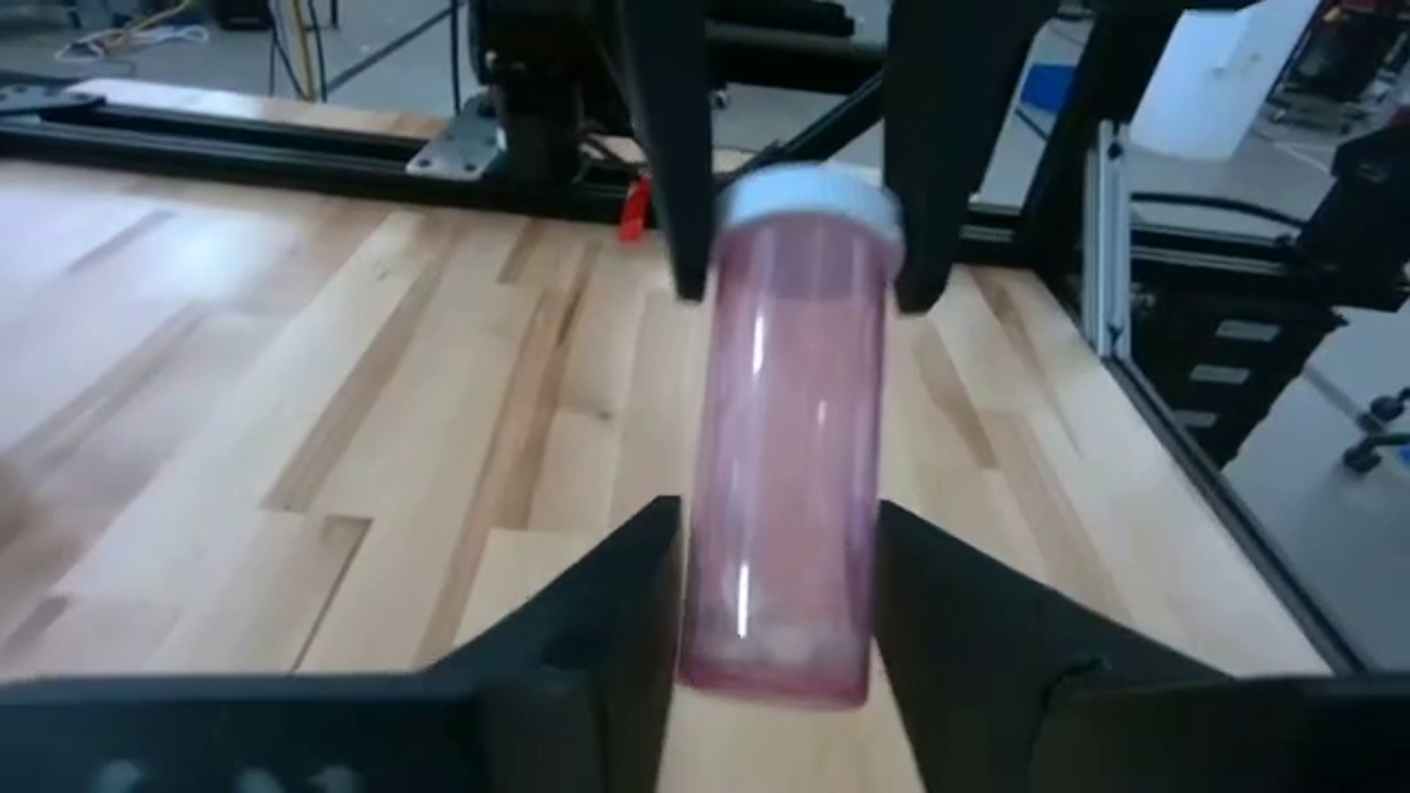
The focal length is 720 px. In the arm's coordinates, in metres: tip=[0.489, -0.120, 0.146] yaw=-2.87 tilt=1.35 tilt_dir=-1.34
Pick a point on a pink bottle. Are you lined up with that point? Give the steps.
Pink bottle: at (785, 430)
Where the gripper would land, going straight down: (777, 527)
Error right in the image: about -0.005 m
Error up in the image: about -0.014 m (as if seen from straight overhead; perspective puts the point's pixel above the landing spot)
Image right, in the arm's axes = (cos(yaw), sin(yaw)) = (cos(-2.87), sin(-2.87)) = (-0.963, -0.268)
Image up, in the arm's axes = (-sin(yaw), cos(yaw)) = (0.268, -0.963)
Move = error right * image right + error up * image up = -0.005 * (-0.963, -0.268) + (-0.014) * (0.268, -0.963) = (0.001, 0.015) m
Target = tip + move = (0.489, -0.120) + (0.001, 0.015) = (0.490, -0.105) m
Distance to move = sqrt(0.001^2 + 0.015^2) = 0.015 m
Lined up (within 0.02 m)? 0.015 < 0.02, so yes
